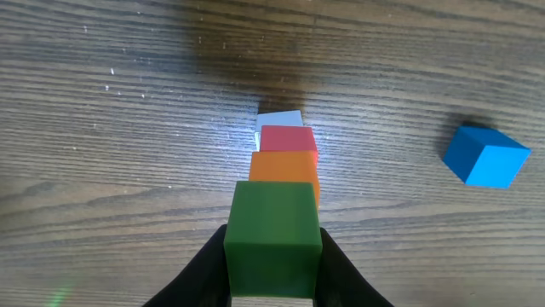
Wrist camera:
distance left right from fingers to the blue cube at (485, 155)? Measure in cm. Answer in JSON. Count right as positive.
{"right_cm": 12}
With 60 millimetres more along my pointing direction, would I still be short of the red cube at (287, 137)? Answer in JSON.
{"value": false}
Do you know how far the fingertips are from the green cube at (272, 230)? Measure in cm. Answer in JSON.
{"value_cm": 2}
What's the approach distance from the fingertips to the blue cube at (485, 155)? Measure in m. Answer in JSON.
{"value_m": 0.06}
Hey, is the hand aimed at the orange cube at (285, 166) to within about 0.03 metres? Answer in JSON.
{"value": true}
